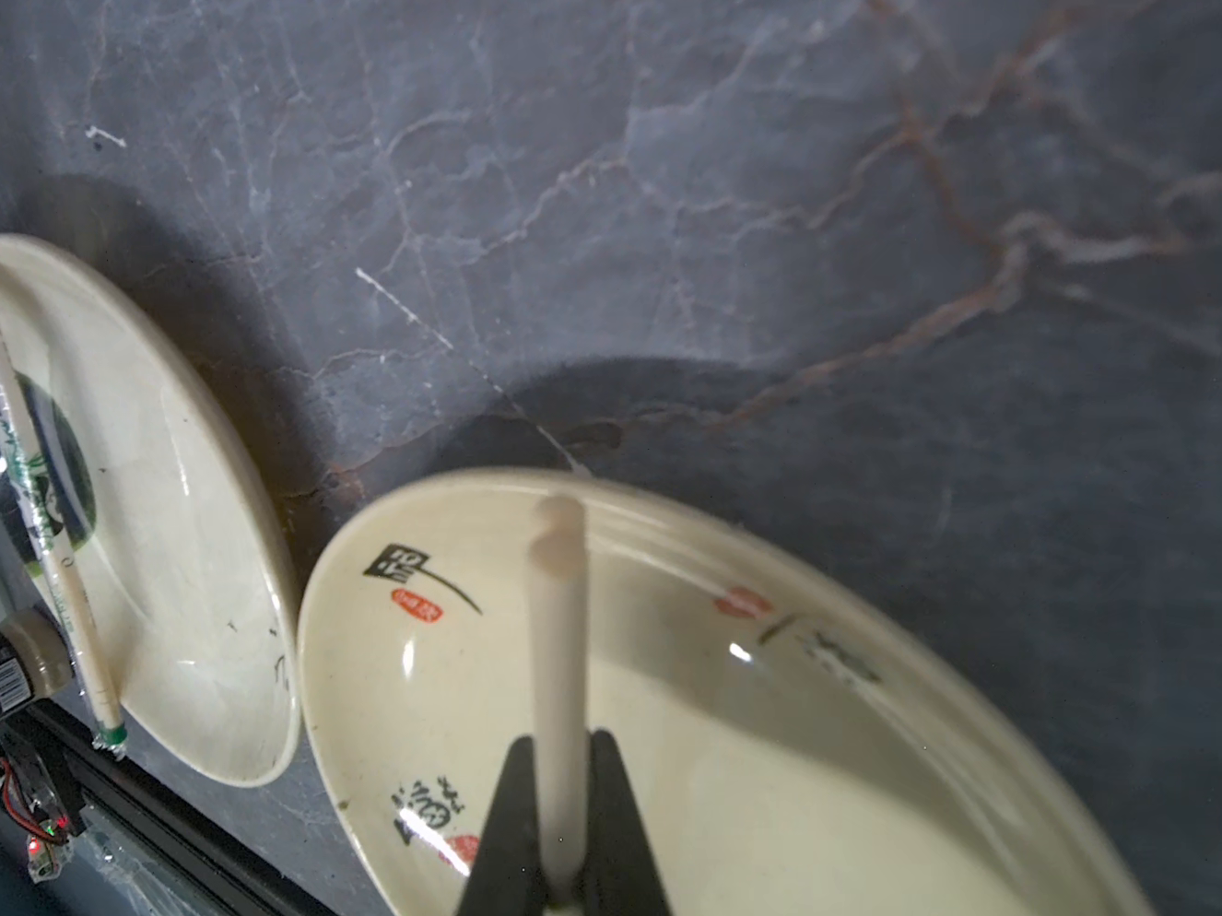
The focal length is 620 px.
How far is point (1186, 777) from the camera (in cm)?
7.3
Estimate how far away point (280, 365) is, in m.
0.134
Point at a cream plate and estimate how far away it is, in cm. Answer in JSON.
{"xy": [186, 569], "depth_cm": 18.2}
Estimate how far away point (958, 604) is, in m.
0.079
